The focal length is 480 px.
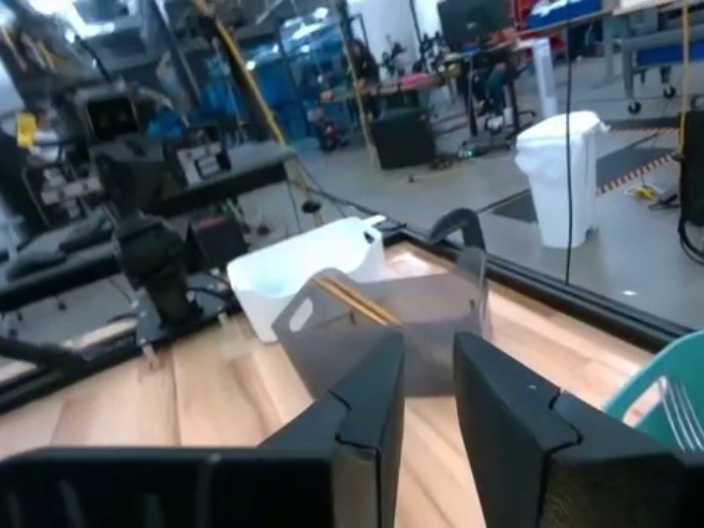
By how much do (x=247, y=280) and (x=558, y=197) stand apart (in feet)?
6.179

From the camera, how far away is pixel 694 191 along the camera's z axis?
1.947m

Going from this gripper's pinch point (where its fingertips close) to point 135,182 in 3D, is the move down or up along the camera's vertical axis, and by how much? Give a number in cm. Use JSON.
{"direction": "up", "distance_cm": 9.4}

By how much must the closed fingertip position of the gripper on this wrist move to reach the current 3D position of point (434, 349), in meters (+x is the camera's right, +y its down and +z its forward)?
(0.050, 0.052, 0.283)

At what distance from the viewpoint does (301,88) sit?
197.94 inches

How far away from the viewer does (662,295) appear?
5.645 ft

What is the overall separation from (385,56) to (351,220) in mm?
4622

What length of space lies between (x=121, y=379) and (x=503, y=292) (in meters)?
0.492

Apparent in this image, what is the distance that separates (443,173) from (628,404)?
385.9 centimetres

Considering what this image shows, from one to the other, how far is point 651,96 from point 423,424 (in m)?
4.758

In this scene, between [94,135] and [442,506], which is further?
[94,135]

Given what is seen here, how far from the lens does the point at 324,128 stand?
512.0 cm

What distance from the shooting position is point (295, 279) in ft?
2.307

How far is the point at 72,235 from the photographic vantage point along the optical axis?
114.6 cm

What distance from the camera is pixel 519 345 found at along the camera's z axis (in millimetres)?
446

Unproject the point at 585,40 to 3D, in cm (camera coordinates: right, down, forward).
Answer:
(252.5, -241.3, 492.0)

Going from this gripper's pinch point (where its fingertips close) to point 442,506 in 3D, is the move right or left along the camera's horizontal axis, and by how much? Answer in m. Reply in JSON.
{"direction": "right", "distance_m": 0.042}

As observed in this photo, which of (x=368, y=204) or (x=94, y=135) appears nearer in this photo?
(x=94, y=135)

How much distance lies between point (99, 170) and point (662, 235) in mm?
2372

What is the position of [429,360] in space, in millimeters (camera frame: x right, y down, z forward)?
(66, 81, 398)

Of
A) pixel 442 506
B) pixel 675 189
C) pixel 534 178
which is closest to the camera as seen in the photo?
pixel 442 506

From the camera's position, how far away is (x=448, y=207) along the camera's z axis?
3.174 meters

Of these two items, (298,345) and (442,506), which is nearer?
(442,506)

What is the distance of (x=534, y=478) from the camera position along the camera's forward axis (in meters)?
0.062

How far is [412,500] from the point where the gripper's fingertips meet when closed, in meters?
0.263

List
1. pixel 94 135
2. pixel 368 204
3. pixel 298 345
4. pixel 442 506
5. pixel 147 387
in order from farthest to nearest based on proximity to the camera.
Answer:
1. pixel 368 204
2. pixel 147 387
3. pixel 94 135
4. pixel 298 345
5. pixel 442 506

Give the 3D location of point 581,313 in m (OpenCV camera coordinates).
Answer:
(0.225, 0.048, 0.449)
